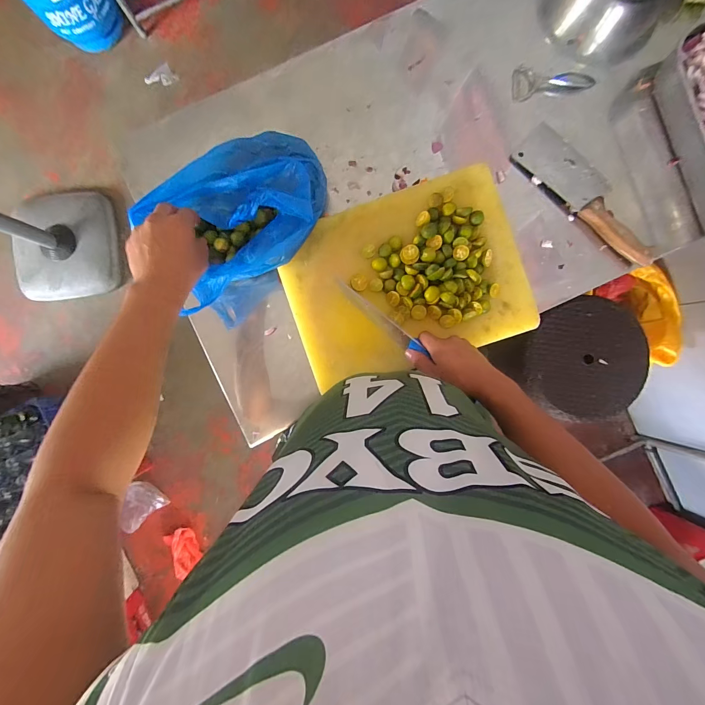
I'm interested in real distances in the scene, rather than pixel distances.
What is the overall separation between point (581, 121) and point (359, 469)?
0.729m

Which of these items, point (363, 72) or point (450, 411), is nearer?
point (450, 411)

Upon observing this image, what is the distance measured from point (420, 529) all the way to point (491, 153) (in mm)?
648

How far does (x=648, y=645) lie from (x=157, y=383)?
1.435 ft

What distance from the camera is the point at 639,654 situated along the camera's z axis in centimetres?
13.2

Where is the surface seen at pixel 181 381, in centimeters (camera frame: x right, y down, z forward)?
(-73.4, 12.4, 142.3)

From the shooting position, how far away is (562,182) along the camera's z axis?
0.592 metres

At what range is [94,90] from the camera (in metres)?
1.369

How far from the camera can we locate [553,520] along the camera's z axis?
0.186 metres

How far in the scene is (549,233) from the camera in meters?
0.592

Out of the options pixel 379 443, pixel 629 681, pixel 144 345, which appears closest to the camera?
pixel 629 681

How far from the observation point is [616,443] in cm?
134.8

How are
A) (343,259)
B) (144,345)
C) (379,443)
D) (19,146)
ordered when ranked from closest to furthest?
(379,443), (144,345), (343,259), (19,146)

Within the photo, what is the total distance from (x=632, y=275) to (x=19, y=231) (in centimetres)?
202.4

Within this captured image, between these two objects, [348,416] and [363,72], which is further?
[363,72]

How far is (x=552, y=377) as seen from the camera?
2.610 feet

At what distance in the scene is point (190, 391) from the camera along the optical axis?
1.446m

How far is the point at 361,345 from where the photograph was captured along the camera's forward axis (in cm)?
57.6

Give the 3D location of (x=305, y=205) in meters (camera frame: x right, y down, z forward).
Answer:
(-0.076, -0.234, 0.529)

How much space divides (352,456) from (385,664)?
12.4 cm

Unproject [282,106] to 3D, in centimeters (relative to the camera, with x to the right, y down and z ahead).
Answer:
(-12.5, -43.9, 59.1)

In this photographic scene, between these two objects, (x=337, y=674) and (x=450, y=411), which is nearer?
(x=337, y=674)

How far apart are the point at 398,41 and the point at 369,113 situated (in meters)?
0.135
